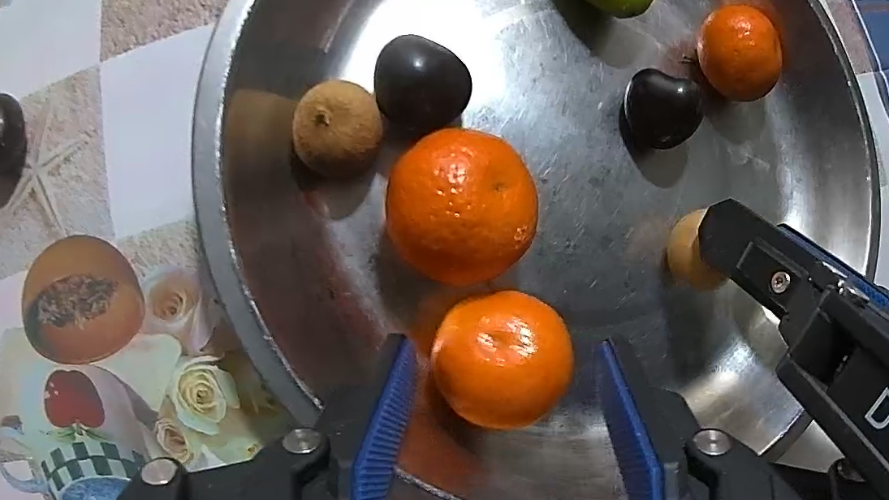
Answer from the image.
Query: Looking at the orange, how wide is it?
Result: Roughly 36 mm
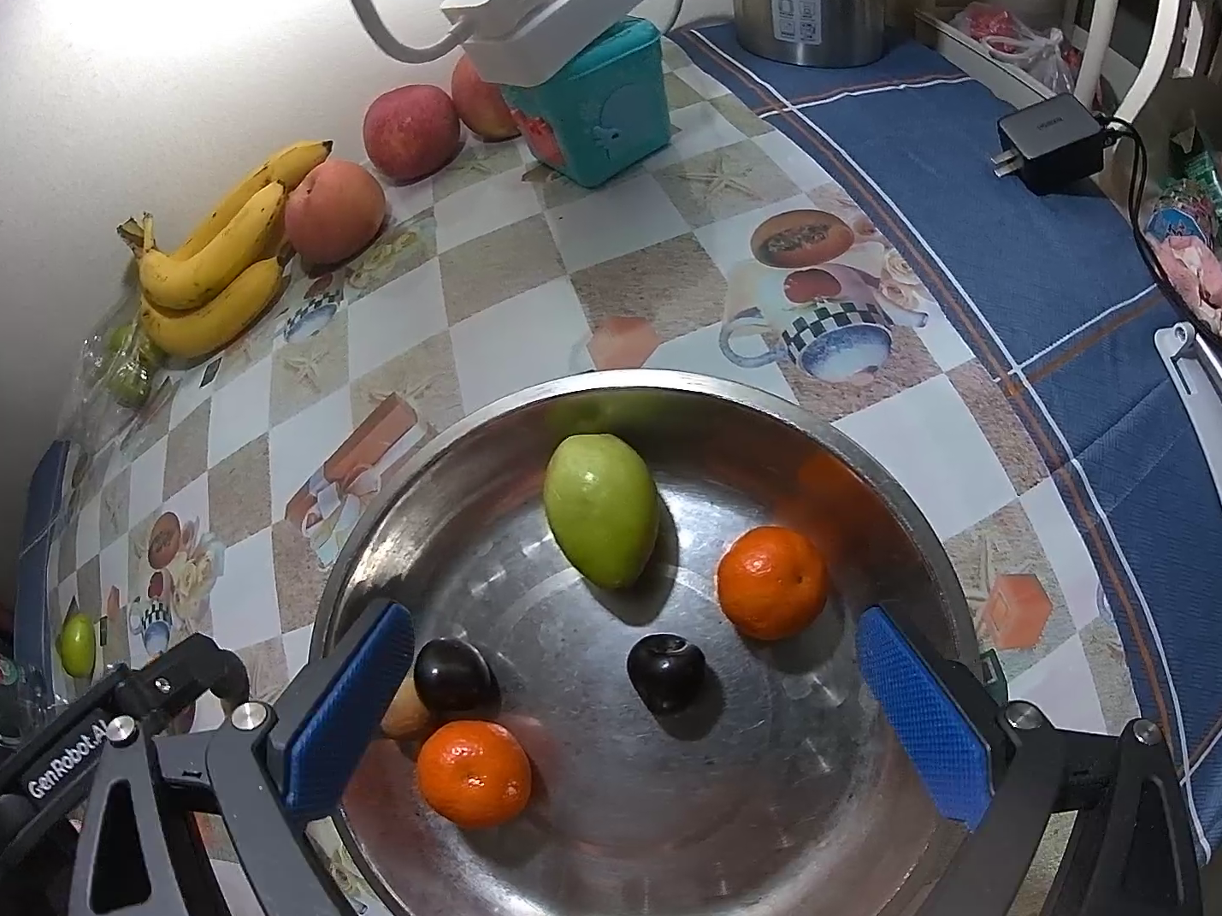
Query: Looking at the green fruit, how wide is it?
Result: Roughly 38 mm
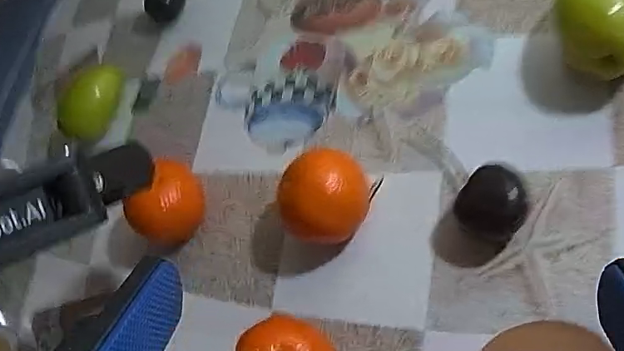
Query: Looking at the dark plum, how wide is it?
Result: Roughly 25 mm
